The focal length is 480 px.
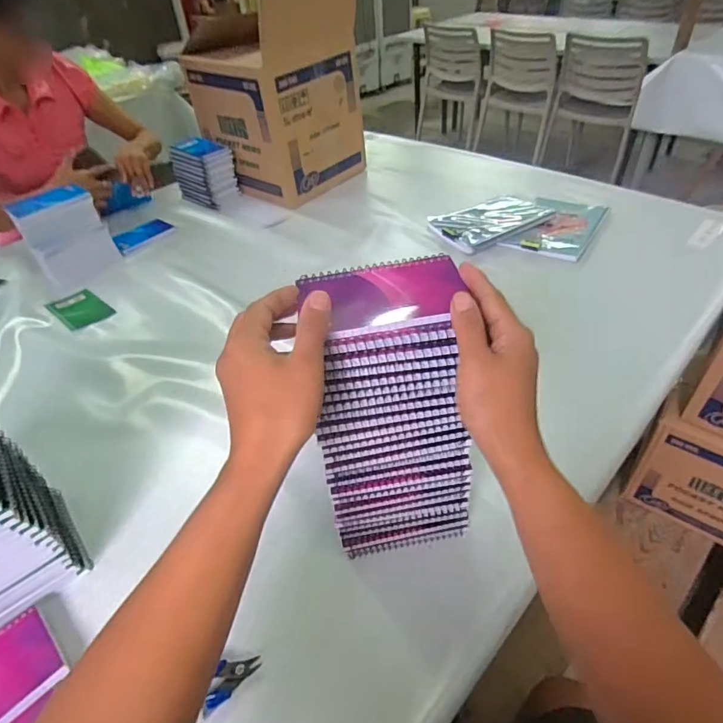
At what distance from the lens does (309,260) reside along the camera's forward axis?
3.115 feet

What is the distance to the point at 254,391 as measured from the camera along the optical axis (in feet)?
0.98

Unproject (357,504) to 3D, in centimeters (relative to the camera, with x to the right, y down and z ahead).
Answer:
(-0.3, 13.2, 44.5)

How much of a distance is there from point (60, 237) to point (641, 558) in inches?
54.87

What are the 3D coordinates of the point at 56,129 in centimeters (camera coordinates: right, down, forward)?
(-76.9, -58.5, 123.5)

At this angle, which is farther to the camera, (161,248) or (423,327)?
(161,248)

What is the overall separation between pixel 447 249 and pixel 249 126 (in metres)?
0.52

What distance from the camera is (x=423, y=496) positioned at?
0.45m

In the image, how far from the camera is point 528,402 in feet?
1.00

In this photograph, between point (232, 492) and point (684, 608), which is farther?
point (684, 608)

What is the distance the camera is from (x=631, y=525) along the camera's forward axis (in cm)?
111.5

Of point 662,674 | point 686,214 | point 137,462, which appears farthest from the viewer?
point 686,214

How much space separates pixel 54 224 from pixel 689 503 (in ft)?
4.71

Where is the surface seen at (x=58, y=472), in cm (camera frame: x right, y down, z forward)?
(-37.5, 13.7, 60.6)

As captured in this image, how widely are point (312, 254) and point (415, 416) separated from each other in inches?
25.51

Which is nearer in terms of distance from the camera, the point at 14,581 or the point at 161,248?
the point at 14,581

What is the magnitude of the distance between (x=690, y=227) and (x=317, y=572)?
953 mm

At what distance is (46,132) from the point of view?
1.21 metres

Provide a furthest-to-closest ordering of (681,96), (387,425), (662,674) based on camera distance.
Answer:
(681,96), (387,425), (662,674)

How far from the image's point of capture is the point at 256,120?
3.404 ft

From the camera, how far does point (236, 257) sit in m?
0.94

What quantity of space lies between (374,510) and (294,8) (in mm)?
934

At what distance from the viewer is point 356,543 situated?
1.565ft
